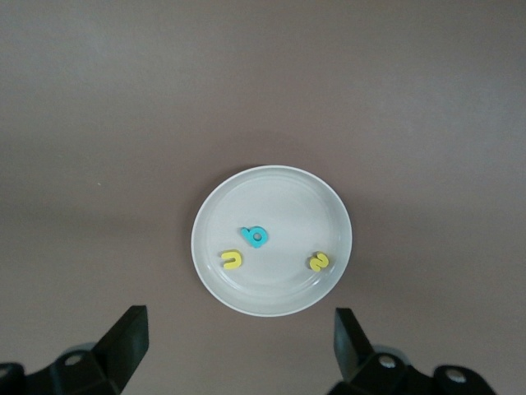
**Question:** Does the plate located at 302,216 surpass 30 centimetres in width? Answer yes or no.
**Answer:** no

